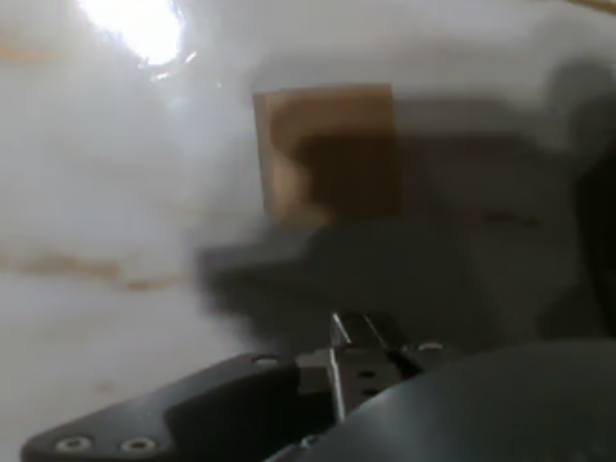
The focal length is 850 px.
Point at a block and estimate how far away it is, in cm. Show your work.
Location: (328, 133)
Endpoints: (323, 89), (335, 221)
Size in pixels = sqrt((335 - 323)**2 + (221 - 89)**2) = 133 px
True size ~ 5.0 cm
Distance from the camera = focal length * true size / size in pixels = 850 * 5.0 / 133 = 32.0 cm
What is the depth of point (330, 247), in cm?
37.3
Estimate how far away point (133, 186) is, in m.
0.368
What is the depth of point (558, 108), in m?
0.372
